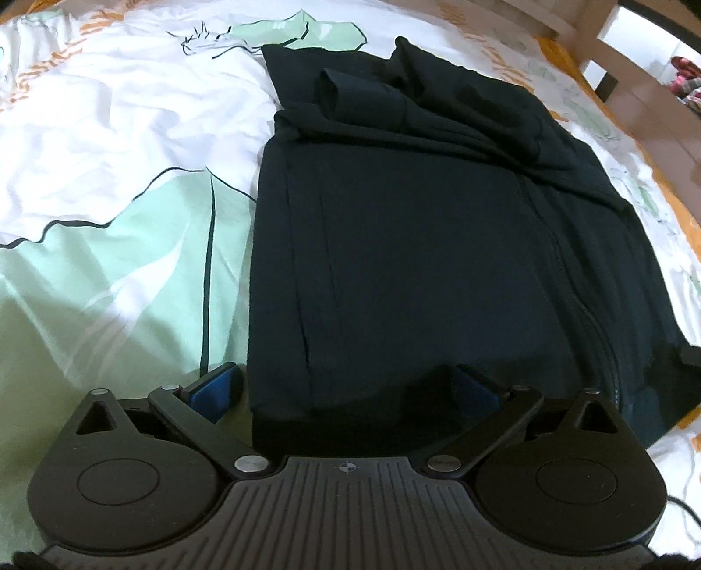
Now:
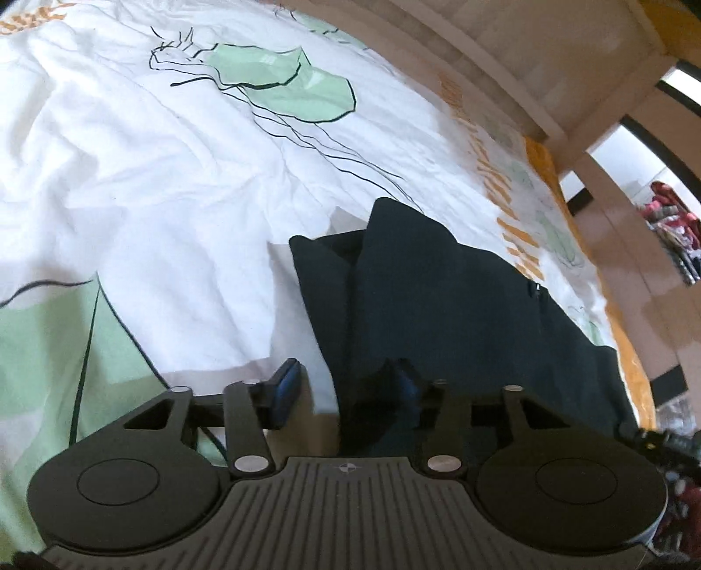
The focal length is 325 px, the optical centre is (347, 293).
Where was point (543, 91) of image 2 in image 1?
out of view
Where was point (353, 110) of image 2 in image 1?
[365, 42]
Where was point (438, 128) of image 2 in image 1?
[448, 44]
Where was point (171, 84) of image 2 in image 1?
[212, 58]
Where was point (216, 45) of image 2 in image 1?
[229, 28]
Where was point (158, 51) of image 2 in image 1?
[186, 43]
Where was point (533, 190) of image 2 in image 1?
[556, 82]
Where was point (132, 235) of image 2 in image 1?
[225, 142]
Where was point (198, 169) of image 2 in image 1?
[260, 100]
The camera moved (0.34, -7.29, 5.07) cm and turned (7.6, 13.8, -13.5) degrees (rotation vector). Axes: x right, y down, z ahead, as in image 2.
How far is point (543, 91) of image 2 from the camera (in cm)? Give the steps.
Same point in image 1: out of view, so can't triangulate
Depth ≈ 89.9 cm
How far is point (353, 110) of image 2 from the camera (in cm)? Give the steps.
Same point in image 1: (365, 42)
Lens distortion: too large to triangulate
Depth ≈ 38.8 cm
